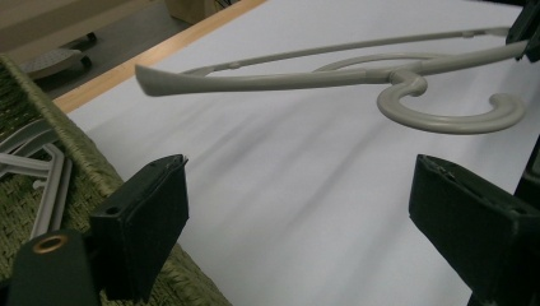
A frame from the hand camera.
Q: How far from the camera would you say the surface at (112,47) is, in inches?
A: 71.4 in
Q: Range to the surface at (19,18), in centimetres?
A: 107.8 cm
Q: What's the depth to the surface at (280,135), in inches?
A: 12.9 in
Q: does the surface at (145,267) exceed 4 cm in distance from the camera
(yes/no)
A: Yes
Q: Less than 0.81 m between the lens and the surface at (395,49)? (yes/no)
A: Yes
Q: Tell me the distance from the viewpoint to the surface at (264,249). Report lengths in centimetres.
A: 24.2 cm
